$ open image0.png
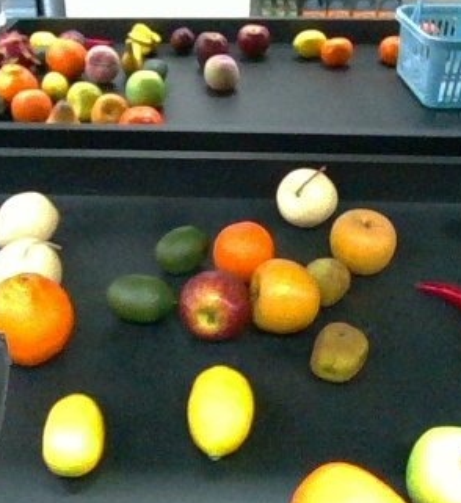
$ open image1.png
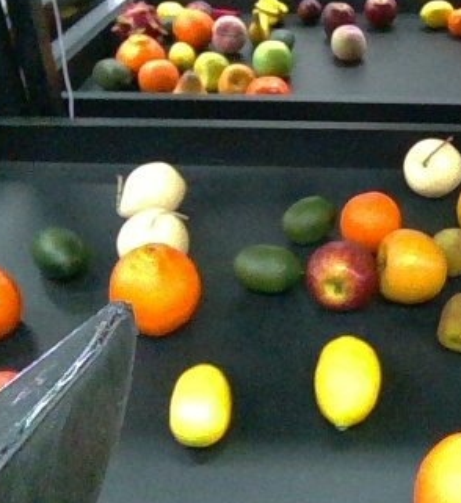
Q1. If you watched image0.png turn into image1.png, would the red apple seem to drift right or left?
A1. right

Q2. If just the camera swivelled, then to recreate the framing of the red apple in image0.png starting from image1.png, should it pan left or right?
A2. right

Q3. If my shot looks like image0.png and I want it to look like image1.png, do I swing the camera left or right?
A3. left

